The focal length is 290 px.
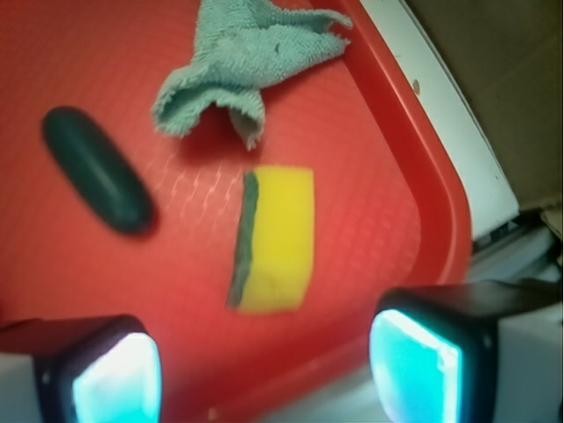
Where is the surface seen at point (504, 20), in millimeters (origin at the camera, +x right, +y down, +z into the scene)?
(119, -98, 128)

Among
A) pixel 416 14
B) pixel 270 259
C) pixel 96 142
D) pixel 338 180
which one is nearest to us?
pixel 270 259

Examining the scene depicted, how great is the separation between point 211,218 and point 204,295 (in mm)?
36

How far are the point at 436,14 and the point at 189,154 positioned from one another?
0.553ft

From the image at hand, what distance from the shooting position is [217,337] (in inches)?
5.15

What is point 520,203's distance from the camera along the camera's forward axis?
0.527 ft

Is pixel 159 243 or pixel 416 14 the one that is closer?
pixel 159 243

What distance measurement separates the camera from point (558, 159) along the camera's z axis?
0.13m

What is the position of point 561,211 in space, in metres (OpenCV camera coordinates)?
(0.161, -0.002, 0.142)

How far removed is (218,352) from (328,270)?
0.06 m

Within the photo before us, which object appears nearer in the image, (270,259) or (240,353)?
(270,259)

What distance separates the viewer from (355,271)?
0.14 m

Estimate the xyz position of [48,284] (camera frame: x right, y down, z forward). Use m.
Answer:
(-0.101, 0.032, 0.128)

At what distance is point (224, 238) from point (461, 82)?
16.9 centimetres

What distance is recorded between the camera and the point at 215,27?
0.466 ft

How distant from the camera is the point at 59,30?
14.7 cm

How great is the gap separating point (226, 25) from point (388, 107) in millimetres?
91

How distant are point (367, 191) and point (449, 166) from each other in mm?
41

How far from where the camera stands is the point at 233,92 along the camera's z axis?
11.9 centimetres

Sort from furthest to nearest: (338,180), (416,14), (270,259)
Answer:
(416,14)
(338,180)
(270,259)

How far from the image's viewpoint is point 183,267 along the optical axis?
13.4 centimetres

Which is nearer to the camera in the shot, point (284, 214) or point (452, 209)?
point (284, 214)

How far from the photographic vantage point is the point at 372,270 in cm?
14.1
